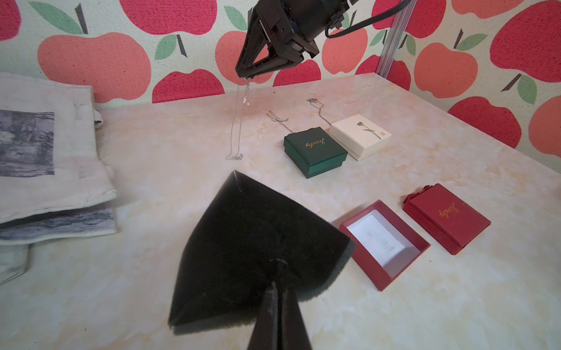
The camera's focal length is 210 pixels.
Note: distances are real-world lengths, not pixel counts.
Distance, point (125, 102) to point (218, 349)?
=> around 53.8cm
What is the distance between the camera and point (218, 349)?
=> around 20.7cm
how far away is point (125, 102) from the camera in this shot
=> around 50.8cm
